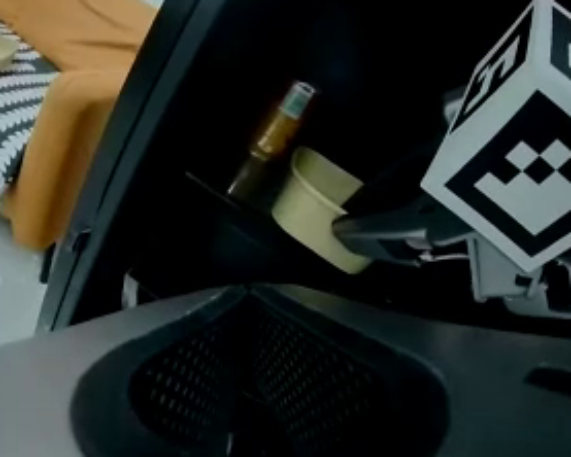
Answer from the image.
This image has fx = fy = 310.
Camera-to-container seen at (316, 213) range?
Somewhere near 0.254 m.
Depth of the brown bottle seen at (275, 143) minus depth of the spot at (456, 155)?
by 0.268 m
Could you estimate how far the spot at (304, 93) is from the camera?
That's 0.350 m.
